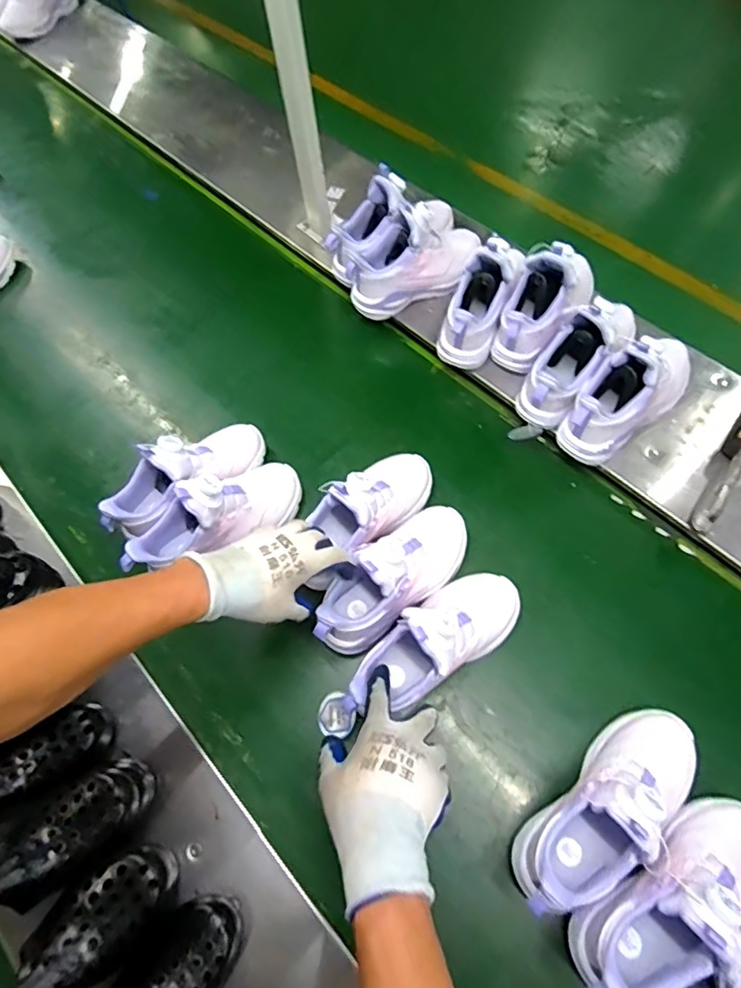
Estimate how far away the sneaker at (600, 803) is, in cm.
49.9
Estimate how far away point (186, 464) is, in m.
0.633
